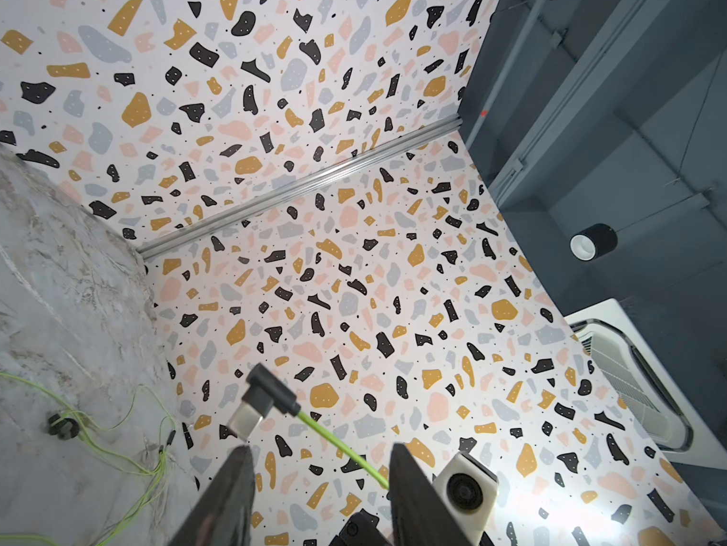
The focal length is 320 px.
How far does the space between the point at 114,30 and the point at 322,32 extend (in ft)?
1.070

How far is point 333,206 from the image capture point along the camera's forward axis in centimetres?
90.8

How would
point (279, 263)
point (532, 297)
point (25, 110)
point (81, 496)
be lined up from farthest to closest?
point (532, 297) → point (279, 263) → point (25, 110) → point (81, 496)

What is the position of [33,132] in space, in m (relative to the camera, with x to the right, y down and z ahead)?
(-0.512, -0.205, 0.441)

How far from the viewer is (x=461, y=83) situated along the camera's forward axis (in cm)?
90.2

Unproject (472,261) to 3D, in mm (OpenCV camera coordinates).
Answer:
(293, -28, 931)

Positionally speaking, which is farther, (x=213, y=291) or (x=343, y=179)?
(x=343, y=179)

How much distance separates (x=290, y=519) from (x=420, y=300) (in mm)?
562

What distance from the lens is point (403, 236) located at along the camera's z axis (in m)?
0.917

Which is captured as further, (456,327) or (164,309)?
(456,327)

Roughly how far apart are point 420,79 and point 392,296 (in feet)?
1.641

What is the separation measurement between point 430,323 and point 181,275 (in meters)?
0.655

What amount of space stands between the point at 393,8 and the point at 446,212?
490 millimetres

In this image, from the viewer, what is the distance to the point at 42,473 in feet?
0.964

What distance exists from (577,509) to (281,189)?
3.312 ft

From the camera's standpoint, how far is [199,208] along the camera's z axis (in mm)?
764

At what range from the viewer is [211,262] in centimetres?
80.3

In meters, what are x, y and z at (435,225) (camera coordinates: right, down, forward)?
(0.197, -0.122, 0.943)

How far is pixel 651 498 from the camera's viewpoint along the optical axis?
825 mm

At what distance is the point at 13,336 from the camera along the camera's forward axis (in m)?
0.316

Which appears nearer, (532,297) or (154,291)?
(154,291)

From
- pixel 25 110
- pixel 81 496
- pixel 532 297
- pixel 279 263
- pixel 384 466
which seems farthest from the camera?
pixel 532 297

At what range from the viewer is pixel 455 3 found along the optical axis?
678 mm
